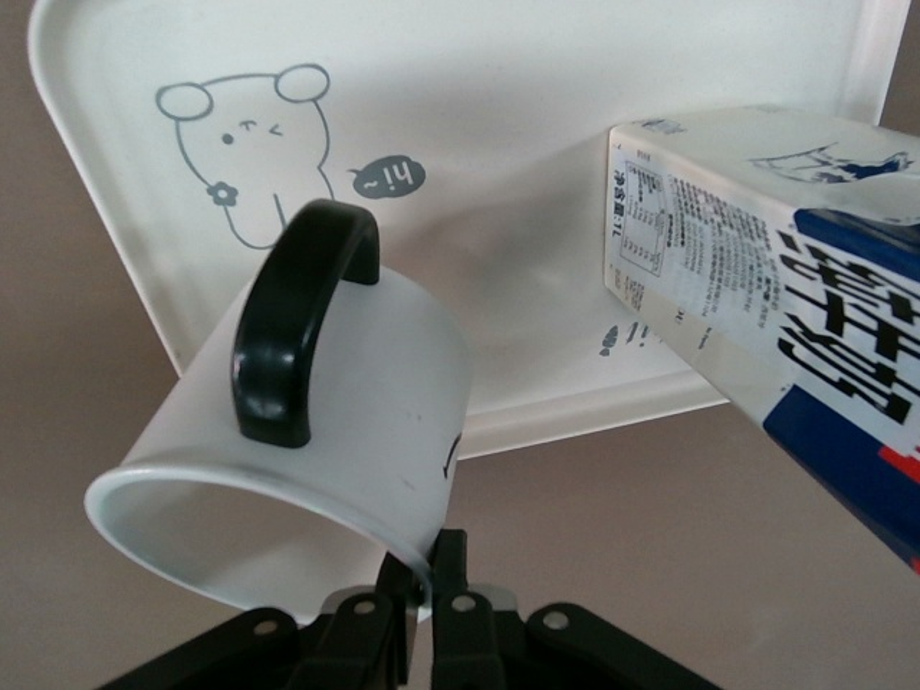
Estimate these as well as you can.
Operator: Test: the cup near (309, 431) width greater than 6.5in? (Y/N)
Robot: N.
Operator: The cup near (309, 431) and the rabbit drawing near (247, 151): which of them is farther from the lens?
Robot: The rabbit drawing.
